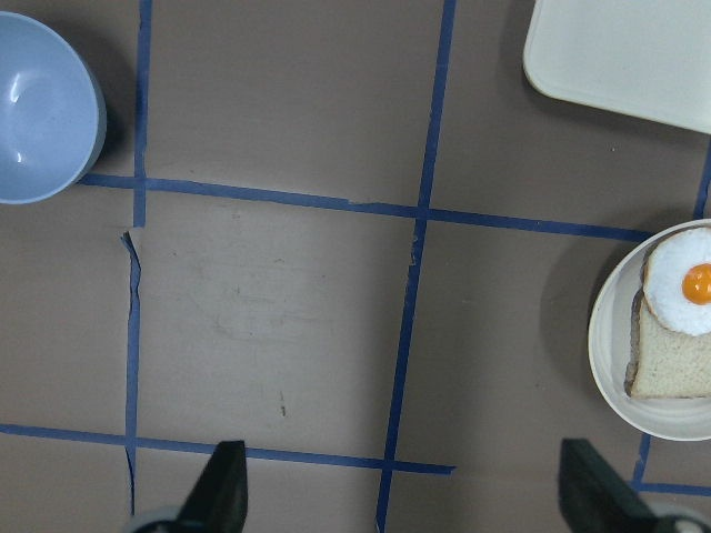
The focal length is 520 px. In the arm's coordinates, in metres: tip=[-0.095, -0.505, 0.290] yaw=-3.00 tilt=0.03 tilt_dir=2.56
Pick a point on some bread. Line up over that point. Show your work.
Bread: at (670, 363)
Spot straight below the gripper: (366, 288)
Offset right in the image ≈ 0.266 m
Offset up in the image ≈ -0.072 m
Image right, in the arm's axes = (cos(yaw), sin(yaw)) = (cos(-3.00), sin(-3.00)) = (-0.990, -0.141)
Image up, in the arm's axes = (-sin(yaw), cos(yaw)) = (0.141, -0.990)
Move = offset right × image right + offset up × image up = 0.266 × (-0.990, -0.141) + (-0.072) × (0.141, -0.990) = (-0.273, 0.034) m
New position = tip + move = (-0.095, -0.505) + (-0.273, 0.034) = (-0.368, -0.471) m
Distance to move = √((-0.273)² + 0.034²) = 0.275 m
Lined up before the move (within 0.02 m)? 0.275 ≥ 0.02, so no
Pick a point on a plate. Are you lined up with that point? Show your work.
Plate: at (678, 419)
Spot straight below the gripper: (366, 288)
Offset right in the image ≈ 0.281 m
Offset up in the image ≈ -0.127 m
Image right, in the arm's axes = (cos(yaw), sin(yaw)) = (cos(-3.00), sin(-3.00)) = (-0.990, -0.141)
Image up, in the arm's axes = (-sin(yaw), cos(yaw)) = (0.141, -0.990)
Move = offset right × image right + offset up × image up = 0.281 × (-0.990, -0.141) + (-0.127) × (0.141, -0.990) = (-0.296, 0.086) m
New position = tip + move = (-0.095, -0.505) + (-0.296, 0.086) = (-0.391, -0.419) m
Distance to move = √((-0.296)² + 0.086²) = 0.308 m
Lined up (within 0.02 m)? 0.308 ≥ 0.02, so no
